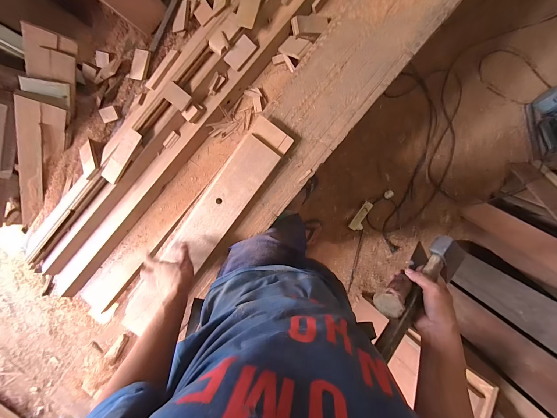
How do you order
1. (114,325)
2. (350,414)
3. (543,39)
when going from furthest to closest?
(543,39) > (114,325) > (350,414)

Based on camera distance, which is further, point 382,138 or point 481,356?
point 382,138

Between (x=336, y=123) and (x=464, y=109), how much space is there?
38.32 inches

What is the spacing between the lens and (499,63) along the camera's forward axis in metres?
1.154

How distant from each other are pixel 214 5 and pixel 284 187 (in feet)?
1.751

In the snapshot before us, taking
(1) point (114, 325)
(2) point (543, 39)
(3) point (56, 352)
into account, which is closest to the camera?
(1) point (114, 325)

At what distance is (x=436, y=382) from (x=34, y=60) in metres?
1.125

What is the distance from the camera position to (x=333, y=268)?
1.356m

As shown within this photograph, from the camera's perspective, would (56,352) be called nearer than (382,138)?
No

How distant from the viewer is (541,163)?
1.158 metres

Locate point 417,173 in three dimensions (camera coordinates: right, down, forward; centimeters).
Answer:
(66.9, -17.2, 123.7)

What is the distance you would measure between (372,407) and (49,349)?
2.106 m

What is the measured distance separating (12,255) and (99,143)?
131.3 centimetres

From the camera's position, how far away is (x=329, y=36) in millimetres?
598

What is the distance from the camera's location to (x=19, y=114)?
2.280 feet

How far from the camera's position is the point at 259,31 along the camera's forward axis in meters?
0.682

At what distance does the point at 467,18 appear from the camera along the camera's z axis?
3.531 ft

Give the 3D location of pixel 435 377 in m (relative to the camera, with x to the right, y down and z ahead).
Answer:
(0.265, 0.284, 0.434)

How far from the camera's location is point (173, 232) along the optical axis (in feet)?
2.394

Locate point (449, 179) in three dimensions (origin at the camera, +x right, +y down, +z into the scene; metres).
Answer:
(0.825, -0.145, 1.246)

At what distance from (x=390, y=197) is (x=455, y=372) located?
960mm

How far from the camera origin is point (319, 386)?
0.811 feet

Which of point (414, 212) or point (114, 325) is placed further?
point (414, 212)
